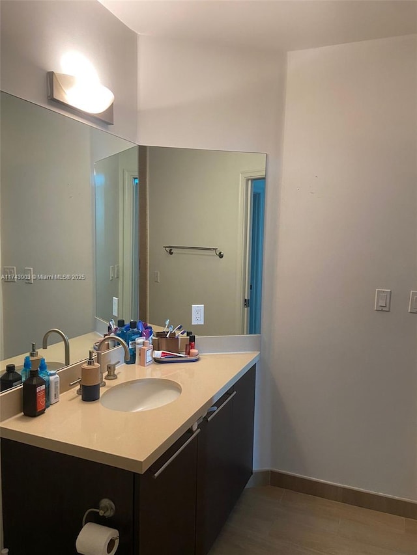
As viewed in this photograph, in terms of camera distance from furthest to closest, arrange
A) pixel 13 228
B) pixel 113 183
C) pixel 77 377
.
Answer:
pixel 113 183 > pixel 77 377 > pixel 13 228

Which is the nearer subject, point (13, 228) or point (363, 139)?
point (13, 228)

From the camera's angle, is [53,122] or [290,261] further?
[290,261]

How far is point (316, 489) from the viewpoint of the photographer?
2256 millimetres

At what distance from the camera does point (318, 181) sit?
2121mm

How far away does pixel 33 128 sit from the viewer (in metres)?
1.46

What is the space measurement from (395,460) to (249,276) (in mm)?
1246

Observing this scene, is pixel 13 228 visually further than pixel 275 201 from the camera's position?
No

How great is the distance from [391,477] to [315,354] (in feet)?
2.48

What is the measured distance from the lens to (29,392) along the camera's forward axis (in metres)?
1.35

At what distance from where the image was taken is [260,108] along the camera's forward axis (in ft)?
7.02

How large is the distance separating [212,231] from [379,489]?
167 cm

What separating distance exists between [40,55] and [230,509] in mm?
2125

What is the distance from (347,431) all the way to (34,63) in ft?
7.42

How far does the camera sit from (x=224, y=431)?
1810 millimetres

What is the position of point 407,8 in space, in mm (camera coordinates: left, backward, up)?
(-858, -1718, 1163)

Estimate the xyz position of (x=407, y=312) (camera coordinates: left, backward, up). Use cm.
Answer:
(-101, -203, -18)

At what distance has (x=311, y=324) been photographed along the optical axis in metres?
2.20

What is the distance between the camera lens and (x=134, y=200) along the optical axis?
2111 millimetres

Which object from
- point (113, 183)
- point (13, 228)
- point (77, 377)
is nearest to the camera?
point (13, 228)

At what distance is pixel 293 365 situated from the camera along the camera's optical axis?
2240 millimetres

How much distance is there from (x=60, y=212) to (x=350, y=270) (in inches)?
57.1

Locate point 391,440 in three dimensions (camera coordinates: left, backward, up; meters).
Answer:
(-0.97, -2.11, -0.87)
